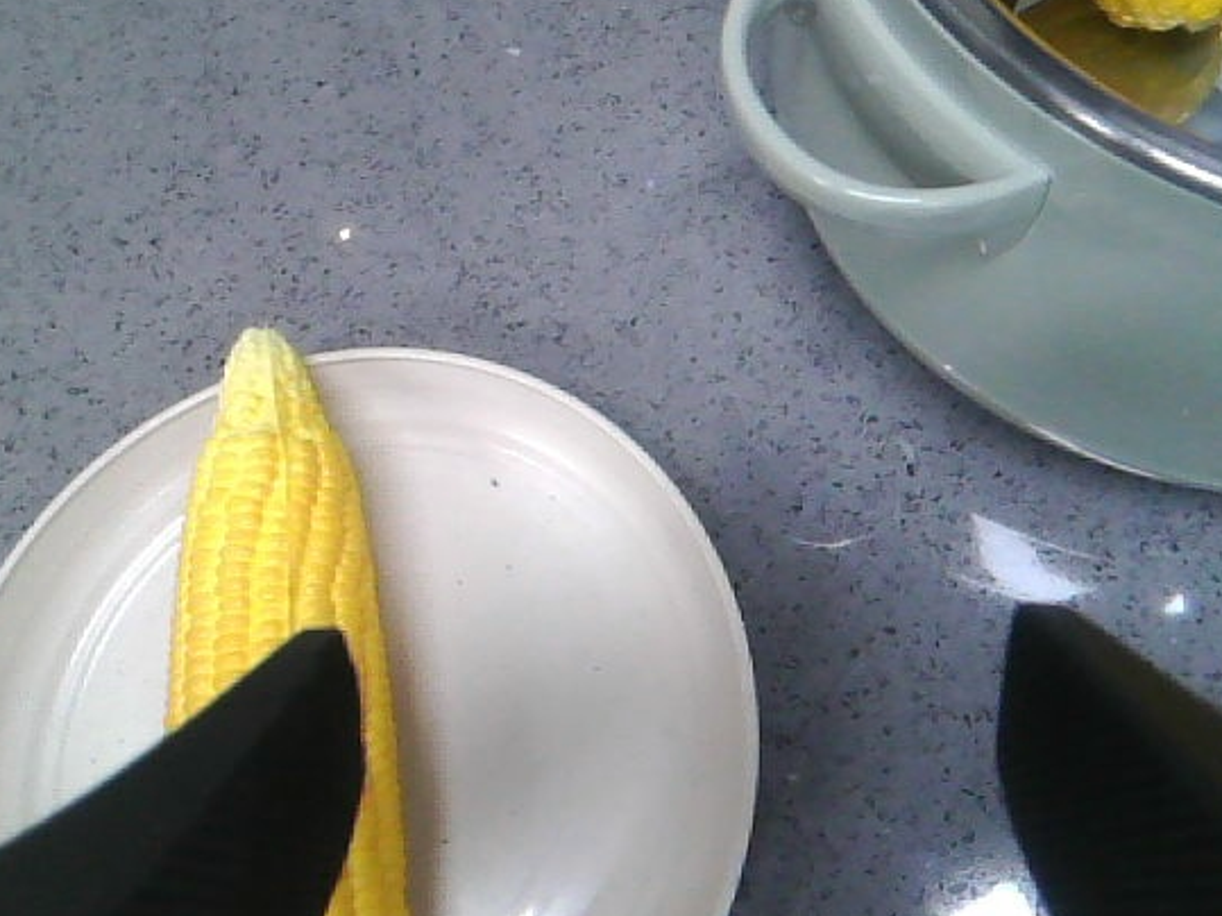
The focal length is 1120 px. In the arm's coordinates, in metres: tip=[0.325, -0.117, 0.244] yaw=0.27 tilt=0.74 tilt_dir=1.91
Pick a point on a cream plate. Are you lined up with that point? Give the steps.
Cream plate: pixel (572, 660)
Where the gripper would land if it went straight down: (708, 766)
Offset right in the image ≈ -0.035 m
Offset up in the image ≈ 0.025 m
Image right, in the arm's axes = (cos(yaw), sin(yaw)) = (cos(0.27), sin(0.27)) = (0.964, 0.267)
Image up, in the arm's axes = (-sin(yaw), cos(yaw)) = (-0.267, 0.964)
Move = offset right * image right + offset up * image up = -0.035 * (0.964, 0.267) + 0.025 * (-0.267, 0.964) = (-0.040, 0.015) m
Goal = tip + move = (0.325, -0.117) + (-0.040, 0.015) = (0.285, -0.102) m
Length of the move = sqrt((-0.040)^2 + 0.015^2) = 0.043 m
Lined up (within 0.02 m)? 0.043 >= 0.02, so no
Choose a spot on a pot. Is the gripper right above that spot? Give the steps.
Pot: pixel (1175, 284)
Where the gripper would land if it went straight down: (708, 766)
Offset right in the image ≈ 0.088 m
Offset up in the image ≈ 0.082 m
Image right, in the arm's axes = (cos(yaw), sin(yaw)) = (cos(0.27), sin(0.27)) = (0.964, 0.267)
Image up, in the arm's axes = (-sin(yaw), cos(yaw)) = (-0.267, 0.964)
Move = offset right * image right + offset up * image up = 0.088 * (0.964, 0.267) + 0.082 * (-0.267, 0.964) = (0.063, 0.103) m
Goal = tip + move = (0.325, -0.117) + (0.063, 0.103) = (0.388, -0.014) m
Length of the move = sqrt(0.063^2 + 0.103^2) = 0.121 m
Lined up (within 0.02 m)? 0.121 >= 0.02, so no
